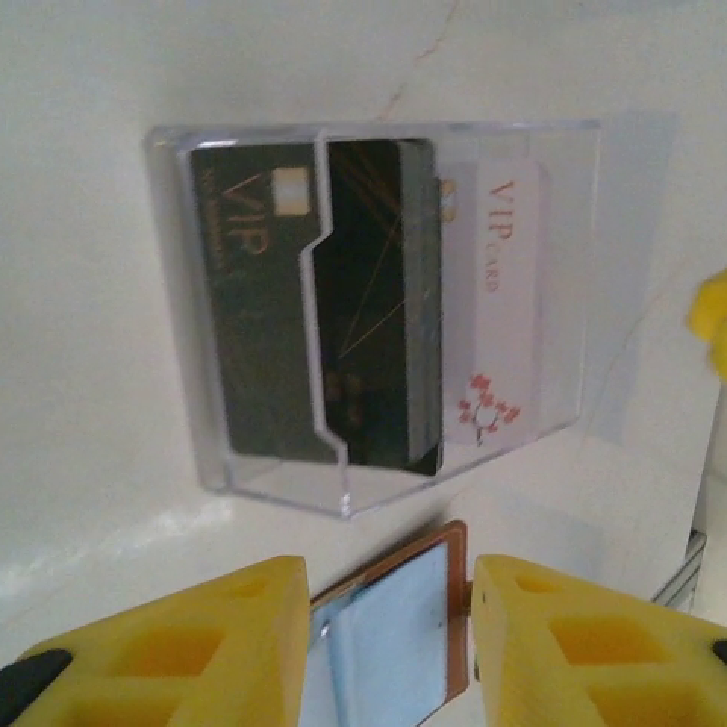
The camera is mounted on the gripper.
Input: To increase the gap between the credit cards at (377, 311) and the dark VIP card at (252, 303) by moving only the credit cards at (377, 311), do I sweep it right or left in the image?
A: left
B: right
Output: B
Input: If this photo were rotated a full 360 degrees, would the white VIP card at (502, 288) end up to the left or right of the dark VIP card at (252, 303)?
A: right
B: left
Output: A
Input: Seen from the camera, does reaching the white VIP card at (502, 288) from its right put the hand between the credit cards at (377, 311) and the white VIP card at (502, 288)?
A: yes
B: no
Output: B
